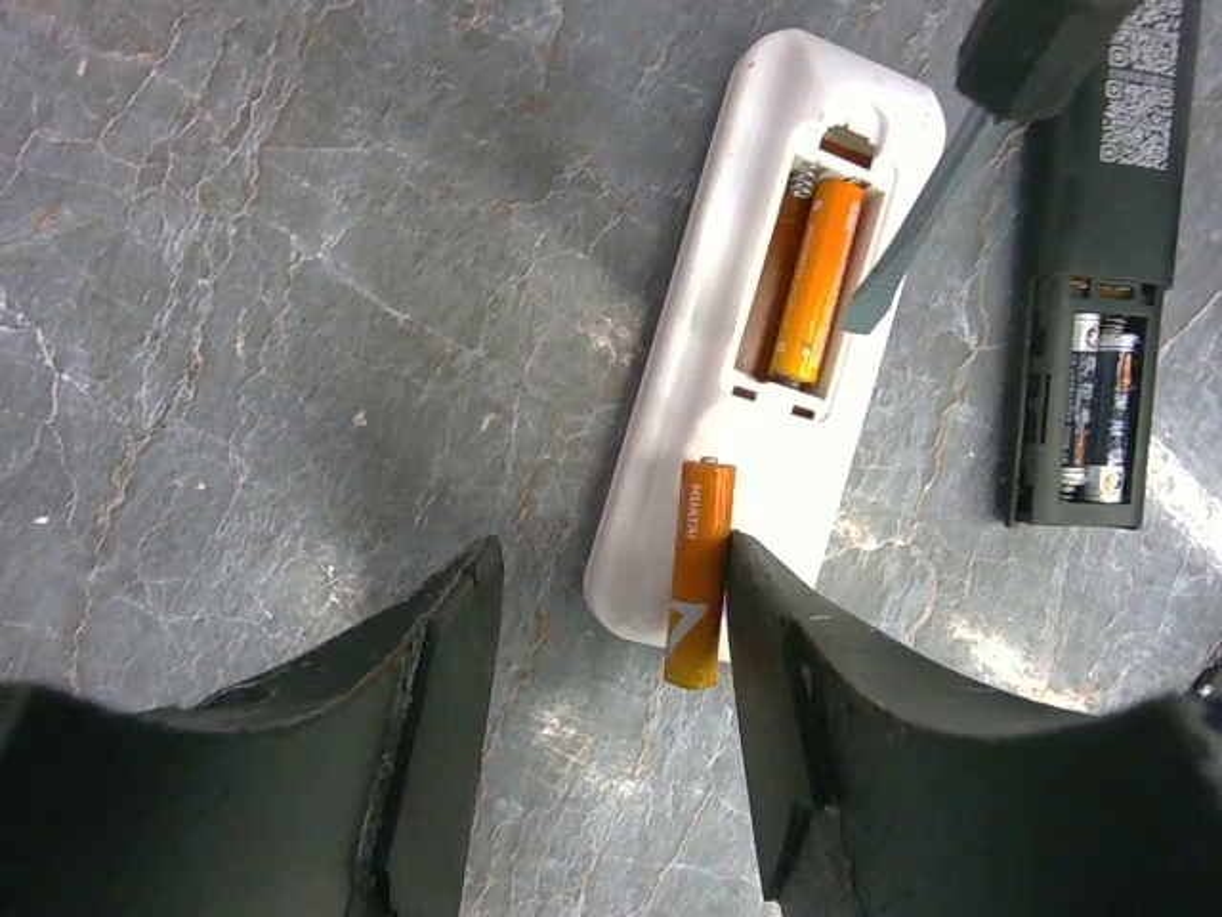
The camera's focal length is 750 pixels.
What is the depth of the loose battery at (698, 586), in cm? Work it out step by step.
Actual span: about 4.5 cm
Edge pixels: (689, 689), (711, 459)
Span in pixels = sqrt((711 - 689)^2 + (689 - 459)^2) = 231 px
Distance from the camera = focal length * actual span / span in pixels = 750 * 4.5 / 231 = 14.6 cm
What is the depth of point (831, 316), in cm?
15.6
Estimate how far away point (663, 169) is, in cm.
16.6
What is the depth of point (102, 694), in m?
0.148
